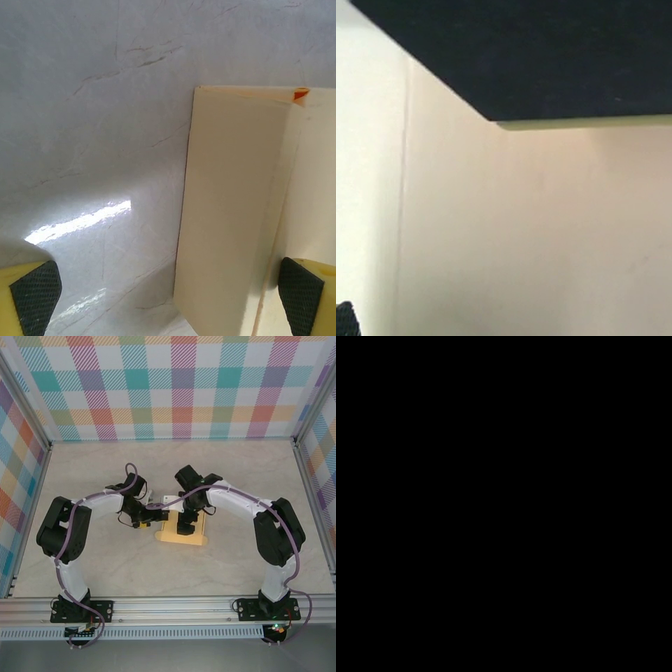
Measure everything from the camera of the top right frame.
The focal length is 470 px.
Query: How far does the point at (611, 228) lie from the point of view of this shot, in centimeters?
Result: That's 12.3 centimeters.
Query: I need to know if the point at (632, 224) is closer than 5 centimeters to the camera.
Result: No
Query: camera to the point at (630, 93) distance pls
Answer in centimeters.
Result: Maybe 6.7 centimeters.
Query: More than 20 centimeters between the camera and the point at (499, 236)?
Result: No
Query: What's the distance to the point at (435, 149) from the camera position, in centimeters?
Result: 13.2 centimeters from the camera.
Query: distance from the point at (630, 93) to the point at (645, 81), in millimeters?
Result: Estimated: 4 millimeters.
